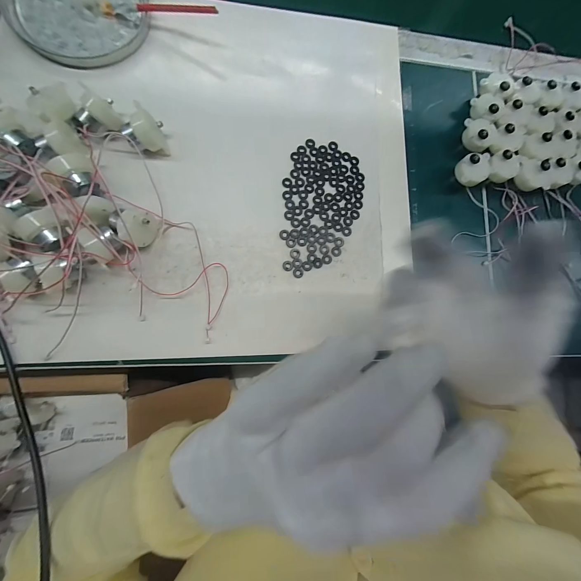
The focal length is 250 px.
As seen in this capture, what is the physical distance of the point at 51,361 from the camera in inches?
8.73

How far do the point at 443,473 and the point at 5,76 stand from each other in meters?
0.446

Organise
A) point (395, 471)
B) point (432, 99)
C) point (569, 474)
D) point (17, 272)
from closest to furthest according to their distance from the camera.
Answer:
point (395, 471)
point (17, 272)
point (569, 474)
point (432, 99)

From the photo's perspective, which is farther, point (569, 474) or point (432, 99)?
point (432, 99)

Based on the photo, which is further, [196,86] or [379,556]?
[196,86]

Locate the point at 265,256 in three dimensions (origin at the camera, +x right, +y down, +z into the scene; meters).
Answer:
(-0.025, -0.034, 0.258)

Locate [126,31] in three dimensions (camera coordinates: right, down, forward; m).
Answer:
(-0.168, -0.265, 0.261)

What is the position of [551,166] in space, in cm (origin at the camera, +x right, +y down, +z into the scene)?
(28.9, -13.7, 28.2)

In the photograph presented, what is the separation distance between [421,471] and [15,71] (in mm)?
438

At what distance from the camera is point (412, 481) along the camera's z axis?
95 millimetres

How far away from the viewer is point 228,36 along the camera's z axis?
0.270 m

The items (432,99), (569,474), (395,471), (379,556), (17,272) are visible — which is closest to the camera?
(395,471)

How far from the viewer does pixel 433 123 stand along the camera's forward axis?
302 mm

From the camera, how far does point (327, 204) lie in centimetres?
27.2

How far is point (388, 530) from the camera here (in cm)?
9.6

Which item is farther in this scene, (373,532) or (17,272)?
(17,272)

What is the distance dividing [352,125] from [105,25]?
27.2 cm

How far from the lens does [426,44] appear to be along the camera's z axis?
0.308m

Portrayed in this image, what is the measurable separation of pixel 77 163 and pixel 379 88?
32.3 centimetres

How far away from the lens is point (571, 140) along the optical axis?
287 millimetres

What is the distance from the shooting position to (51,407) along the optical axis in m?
0.345

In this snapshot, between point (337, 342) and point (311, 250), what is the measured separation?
9.7cm

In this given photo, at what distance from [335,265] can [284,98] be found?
191mm
